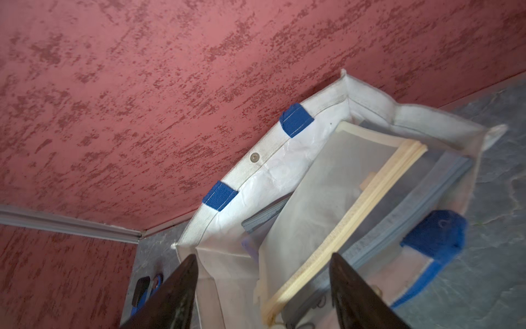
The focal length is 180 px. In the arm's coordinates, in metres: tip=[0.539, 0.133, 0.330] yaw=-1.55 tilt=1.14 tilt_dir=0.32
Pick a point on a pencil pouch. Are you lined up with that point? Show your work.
Pencil pouch: pixel (327, 185)
Spot straight below the gripper: (327, 279)
Gap right in the image ≈ 0.016 m
Gap up in the image ≈ 0.093 m
Image right, in the arm's axes = (cos(yaw), sin(yaw)) = (cos(-1.55), sin(-1.55)) = (0.021, -1.000)
Image up, in the arm's axes = (-sin(yaw), cos(yaw)) = (1.000, 0.021)
Move = gap right × image right + gap up × image up = 0.016 × (0.021, -1.000) + 0.093 × (1.000, 0.021) = (0.093, -0.014) m
Goal = tip + move = (0.539, 0.133) + (0.093, -0.014) = (0.632, 0.119) m
Length of the move = √(0.093² + (-0.014)²) = 0.094 m
Lined up (within 0.02 m)? 0.094 ≥ 0.02, so no
